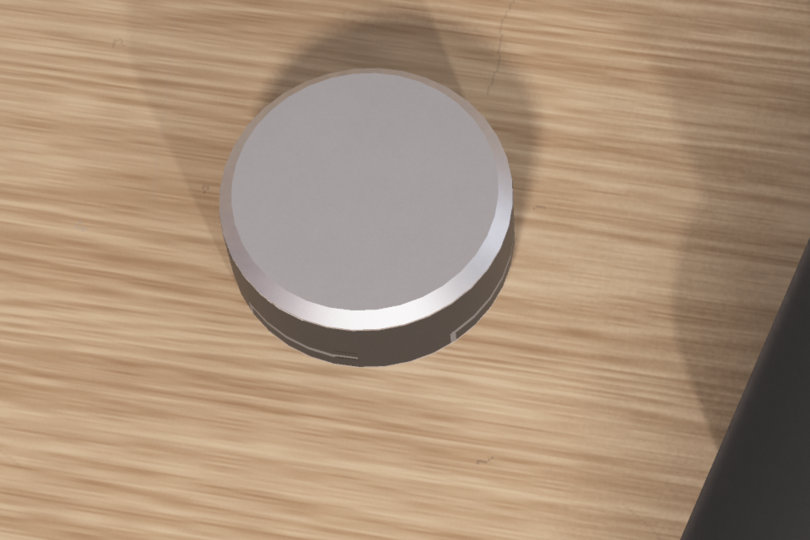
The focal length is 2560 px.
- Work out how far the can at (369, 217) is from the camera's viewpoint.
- ~73.1 centimetres
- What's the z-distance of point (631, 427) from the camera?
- ~73.6 centimetres
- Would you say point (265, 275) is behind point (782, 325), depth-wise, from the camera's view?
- yes
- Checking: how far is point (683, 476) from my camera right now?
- ~72.8 centimetres
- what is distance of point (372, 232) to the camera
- ~72.8 centimetres
